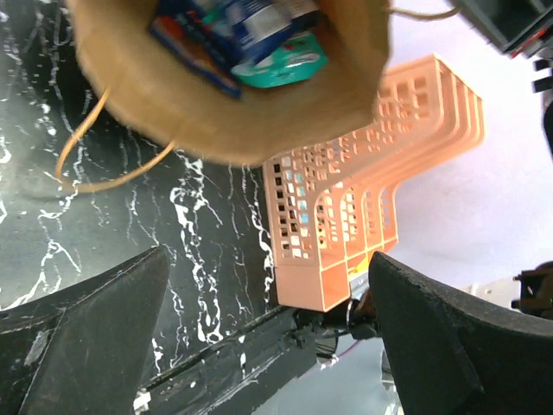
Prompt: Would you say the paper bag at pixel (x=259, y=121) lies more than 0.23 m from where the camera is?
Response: Yep.

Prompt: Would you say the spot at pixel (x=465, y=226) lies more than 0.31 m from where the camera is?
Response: Yep.

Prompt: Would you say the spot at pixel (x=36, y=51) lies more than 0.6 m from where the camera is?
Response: Nope.

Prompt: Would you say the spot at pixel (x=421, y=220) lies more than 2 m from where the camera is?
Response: Nope.

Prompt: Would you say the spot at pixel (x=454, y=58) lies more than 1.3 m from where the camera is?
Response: Nope.

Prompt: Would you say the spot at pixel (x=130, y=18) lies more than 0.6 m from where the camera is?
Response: Nope.

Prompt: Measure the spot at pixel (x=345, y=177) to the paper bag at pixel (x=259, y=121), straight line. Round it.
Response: 0.16 m.

